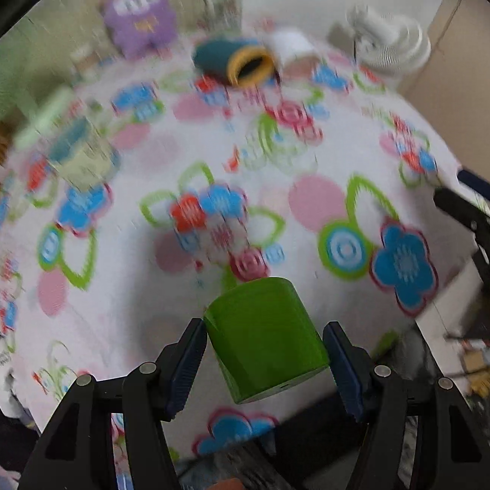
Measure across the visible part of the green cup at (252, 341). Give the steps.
Physical span ~ 4.7 cm
Opposite edges: (216, 357), (309, 317)
Span in the image = sqrt((309 - 216)**2 + (357 - 317)**2) = 101 px
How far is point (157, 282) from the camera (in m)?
0.176
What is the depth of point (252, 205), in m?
0.195
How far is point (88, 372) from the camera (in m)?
0.152
